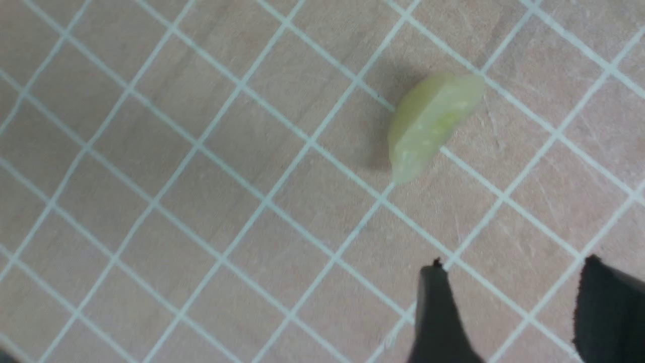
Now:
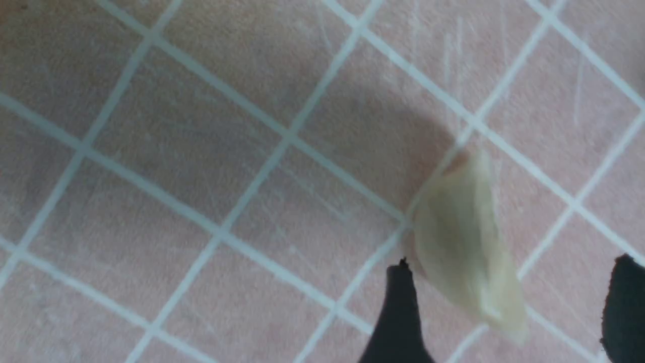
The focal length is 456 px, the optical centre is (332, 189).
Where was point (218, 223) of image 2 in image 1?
[613, 65]
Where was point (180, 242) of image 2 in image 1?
[585, 77]
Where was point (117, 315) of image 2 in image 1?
[534, 127]
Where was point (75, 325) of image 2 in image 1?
[504, 132]
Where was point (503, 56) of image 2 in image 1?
out of view
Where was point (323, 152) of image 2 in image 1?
out of view
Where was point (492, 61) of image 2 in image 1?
out of view
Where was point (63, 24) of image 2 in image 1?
out of view
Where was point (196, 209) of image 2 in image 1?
[599, 54]
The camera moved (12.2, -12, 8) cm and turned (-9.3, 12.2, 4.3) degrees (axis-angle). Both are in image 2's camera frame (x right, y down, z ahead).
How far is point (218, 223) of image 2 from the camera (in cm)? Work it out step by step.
Match in image 1: (613, 65)
Lens distortion: small
Corrected for the turn = (613, 65) rotated by (9.3, -12.2, -4.3) degrees = (493, -19)
Disparity in x = 493 − 218 = 275 px
Pixels from centre = 493 − 332 = 161 px
Depth = (focal length × move right − pixels from centre × move ahead) / disparity = (456 × 12.2 − 161 × 8) / 275 = (5563.2 − 1288) / 275 = 4275.2 / 275 = 15.5 cm
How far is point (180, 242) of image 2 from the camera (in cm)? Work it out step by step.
Match in image 1: (585, 77)
Lens distortion: small
Corrected for the turn = (585, 77) rotated by (9.3, -12.2, -4.3) degrees = (469, -7)
Disparity in x = 469 − 180 = 289 px
Pixels from centre = 469 − 332 = 137 px
Depth = (focal length × move right − pixels from centre × move ahead) / disparity = (456 × 12.2 − 137 × 8) / 289 = (5563.2 − 1096) / 289 = 4467.2 / 289 = 15.5 cm
